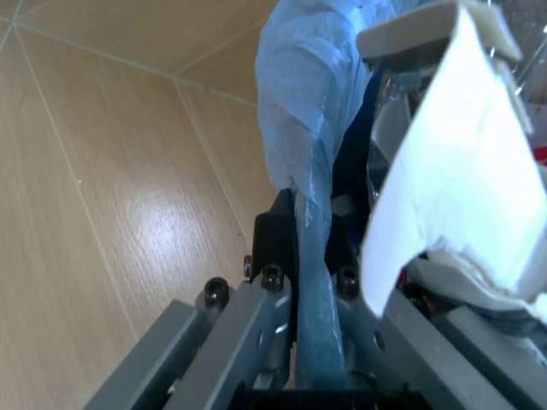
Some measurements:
From the viewpoint of this photo, pixel column 89, row 348 is 29.0 cm away.
Looking through the camera, pixel column 193, row 102 is about 35.4 cm away.
Measured from the camera, pixel column 44, row 37 is 34.6 cm away.
The Euclidean distance from pixel column 193, row 102 to pixel column 89, row 348 measures 23.8 cm.
Pixel column 71, row 156 lies at a distance from pixel column 157, row 244 of about 12.8 cm.
The actual distance between pixel column 115, row 196 and pixel column 44, row 37 is close to 18.1 cm.
The z-distance from the camera to pixel column 157, row 244 is 31.7 cm.
